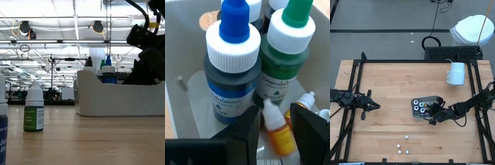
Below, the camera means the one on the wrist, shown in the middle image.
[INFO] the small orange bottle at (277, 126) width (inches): 0.7
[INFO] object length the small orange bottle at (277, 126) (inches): 2.0
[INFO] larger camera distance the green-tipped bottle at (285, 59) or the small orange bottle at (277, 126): small orange bottle
